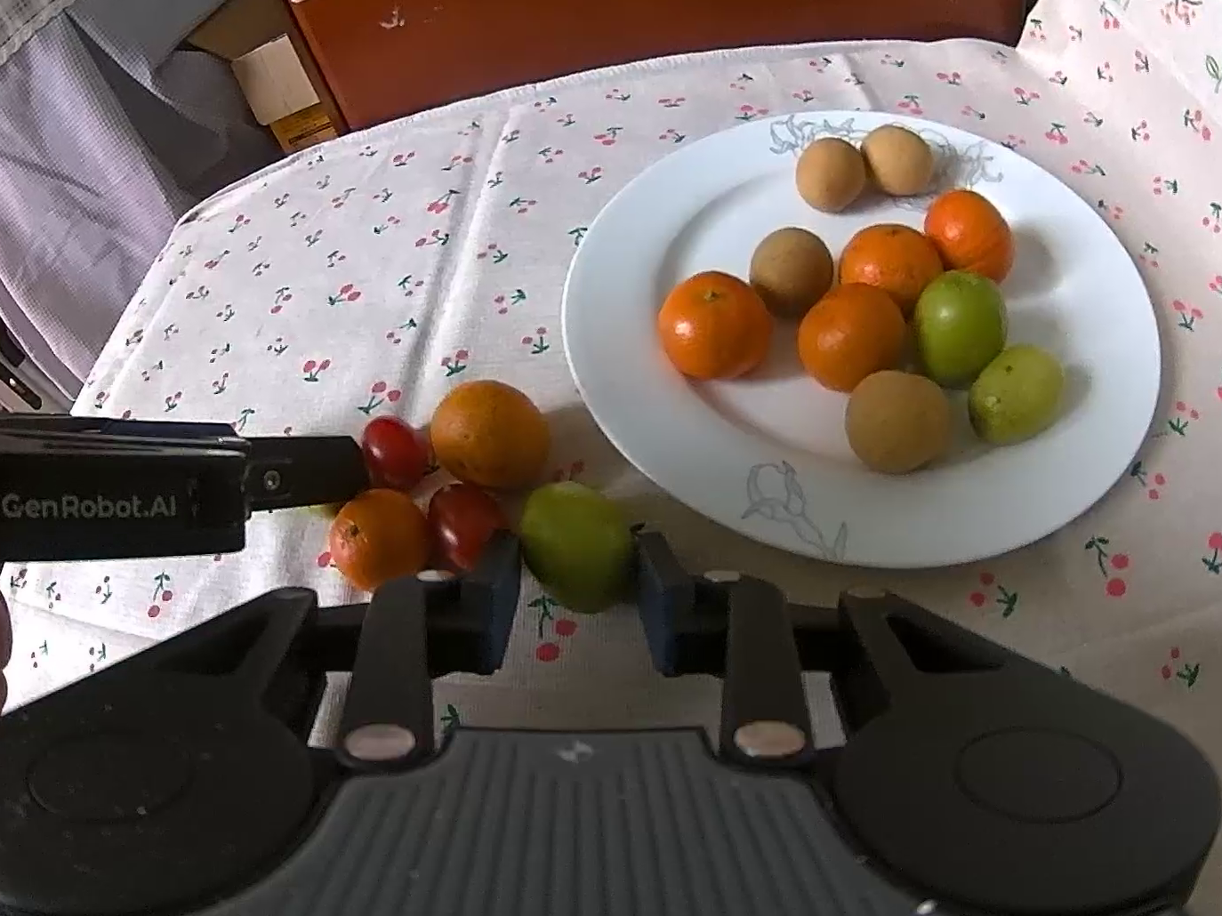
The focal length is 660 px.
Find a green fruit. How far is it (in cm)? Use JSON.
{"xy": [574, 534], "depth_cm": 13.8}
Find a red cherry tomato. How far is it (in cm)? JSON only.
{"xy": [466, 514], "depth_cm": 17.8}
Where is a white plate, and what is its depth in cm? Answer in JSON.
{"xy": [758, 453], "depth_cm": 17.3}
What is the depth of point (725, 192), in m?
0.25
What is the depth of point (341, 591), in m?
0.19
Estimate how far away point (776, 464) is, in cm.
16.9
